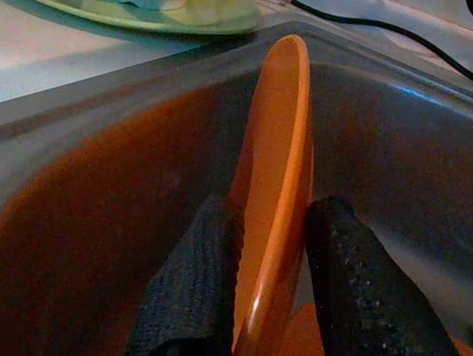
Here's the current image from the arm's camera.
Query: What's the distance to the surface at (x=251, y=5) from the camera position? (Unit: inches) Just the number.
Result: 12.0
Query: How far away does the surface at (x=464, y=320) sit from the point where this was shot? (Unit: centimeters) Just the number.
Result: 32.2
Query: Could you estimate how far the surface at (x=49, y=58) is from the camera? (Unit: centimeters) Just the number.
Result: 19.0
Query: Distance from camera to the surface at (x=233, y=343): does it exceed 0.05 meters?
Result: yep
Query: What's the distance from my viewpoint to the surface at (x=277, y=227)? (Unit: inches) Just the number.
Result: 3.3
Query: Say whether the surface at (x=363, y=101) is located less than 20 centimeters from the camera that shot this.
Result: nope
